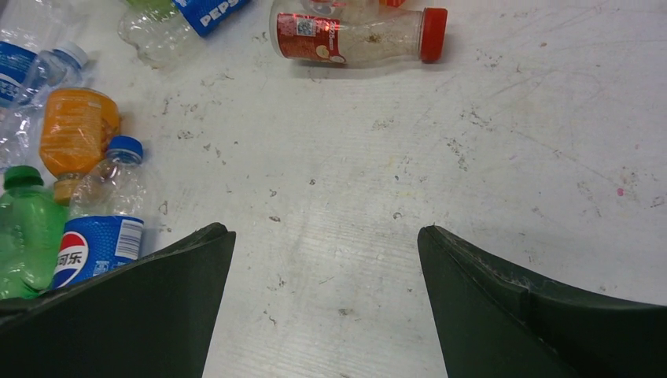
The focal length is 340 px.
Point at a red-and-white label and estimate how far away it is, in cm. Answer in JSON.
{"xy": [307, 31], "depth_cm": 28.4}
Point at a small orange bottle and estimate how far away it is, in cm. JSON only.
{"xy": [82, 116], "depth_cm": 34.0}
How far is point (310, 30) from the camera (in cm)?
28.3
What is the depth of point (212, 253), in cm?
12.5
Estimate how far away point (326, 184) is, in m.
0.290
